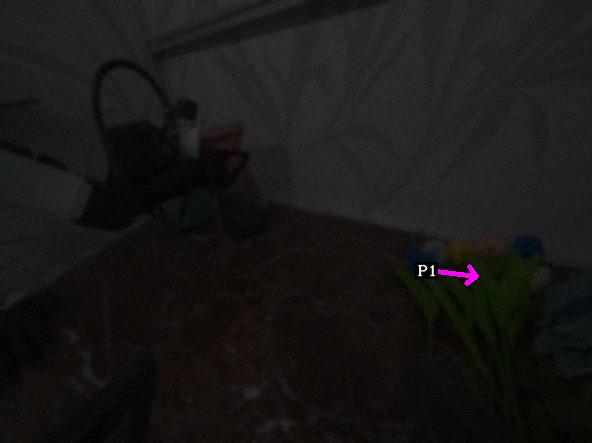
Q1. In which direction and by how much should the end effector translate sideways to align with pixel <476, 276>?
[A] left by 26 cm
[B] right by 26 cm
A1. [B]

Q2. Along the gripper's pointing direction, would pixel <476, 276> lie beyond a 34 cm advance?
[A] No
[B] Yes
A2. [A]

